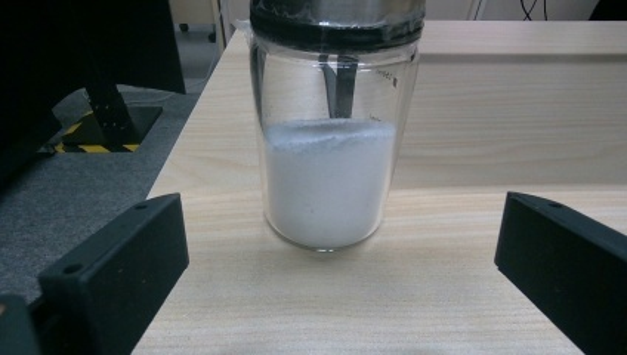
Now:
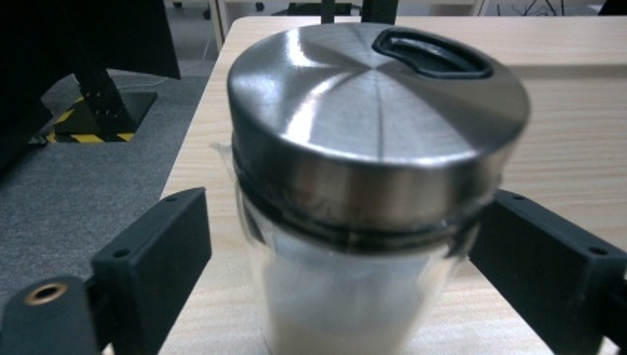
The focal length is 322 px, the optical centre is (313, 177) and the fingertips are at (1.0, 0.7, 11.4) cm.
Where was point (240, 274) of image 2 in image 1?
[244, 184]
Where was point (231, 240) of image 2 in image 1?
[233, 162]
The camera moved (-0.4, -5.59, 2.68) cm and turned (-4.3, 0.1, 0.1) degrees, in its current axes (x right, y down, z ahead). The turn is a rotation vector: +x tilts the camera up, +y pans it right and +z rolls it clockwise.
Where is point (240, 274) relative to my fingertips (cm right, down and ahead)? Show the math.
Same point in image 1: (244, 184)
Lens distortion: small
Corrected for the turn = (244, 184) rotated by (4.3, -0.1, -0.1) degrees = (243, 160)
Parallax in y = 160 - 274 = -114 px
Pixels from centre = 160 - 177 = -17 px
Depth = (focal length · move down - pixels from centre · move ahead) / parallax = (322 · (-5.59) - (-17) · 2.68) / (-114) = (-1799.98 - (-45.56)) / (-114) = -1754.42 / (-114) = 15.4 cm
Right of the camera = (x - centre x) · depth / focal length = (240 - 313) · 15.4 / 322 = -3.5 cm
Down from the camera = (y - centre y) · depth / focal length = (274 - 177) · 15.4 / 322 = 4.6 cm
Offset = (right, down, depth) - fingertips = (-3.5, 4.6, 15.4) - (1.0, 0.7, 11.4) = (-4.5, 3.9, 4.0) cm
Between the fingers? no
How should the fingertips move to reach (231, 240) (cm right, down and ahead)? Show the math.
Same point in image 1: (233, 162)
Lens distortion: small
Corrected for the turn = (233, 162) rotated by (4.3, -0.1, -0.1) degrees = (232, 138)
Parallax in y = 138 - 240 = -102 px
Pixels from centre = 138 - 177 = -39 px
Depth = (focal length · move down - pixels from centre · move ahead) / parallax = (322 · (-5.59) - (-39) · 2.68) / (-102) = (-1799.98 - (-104.52)) / (-102) = -1695.46 / (-102) = 16.6 cm
Right of the camera = (x - centre x) · depth / focal length = (231 - 313) · 16.6 / 322 = -4.2 cm
Down from the camera = (y - centre y) · depth / focal length = (240 - 177) · 16.6 / 322 = 3.2 cm
Offset = (right, down, depth) - fingertips = (-4.2, 3.2, 16.6) - (1.0, 0.7, 11.4) = (-5.2, 2.5, 5.2) cm
Between the fingers? no
